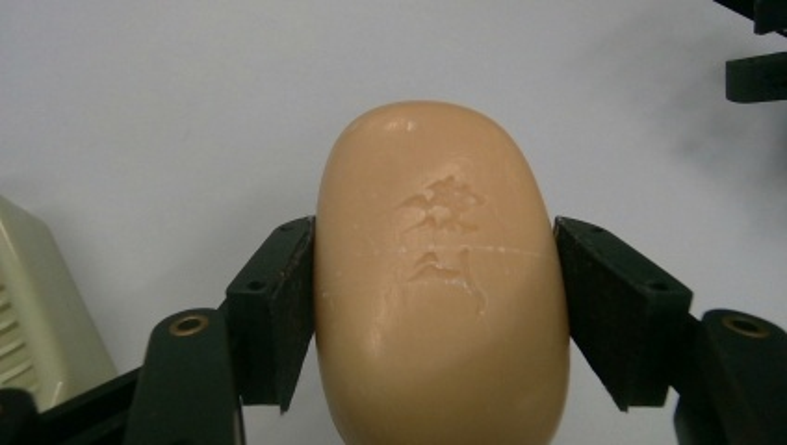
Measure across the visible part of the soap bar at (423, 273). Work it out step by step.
Real span: about 5.3 cm
Opposite edges: (316, 273), (559, 273)
Span in the image = 559 - 316 = 243 px
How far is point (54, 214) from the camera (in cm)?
18.6
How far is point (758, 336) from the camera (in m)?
0.061
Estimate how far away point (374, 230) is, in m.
0.083
